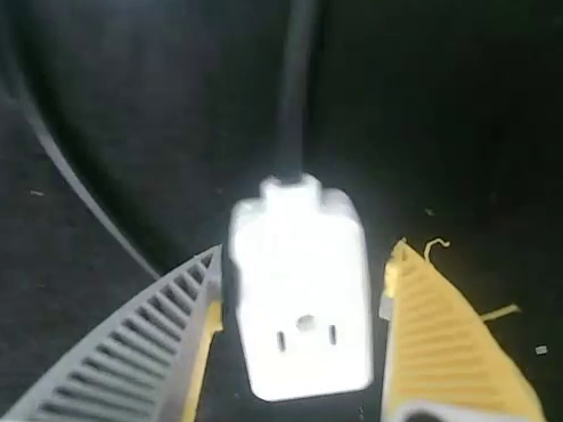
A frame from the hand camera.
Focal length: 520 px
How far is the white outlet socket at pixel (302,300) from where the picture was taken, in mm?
108
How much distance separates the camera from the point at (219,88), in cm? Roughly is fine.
11
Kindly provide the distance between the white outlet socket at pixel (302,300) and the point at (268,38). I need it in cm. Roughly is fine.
5
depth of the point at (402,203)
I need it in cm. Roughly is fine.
13
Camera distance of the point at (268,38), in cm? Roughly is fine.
10
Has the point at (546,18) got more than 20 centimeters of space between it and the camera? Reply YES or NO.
NO
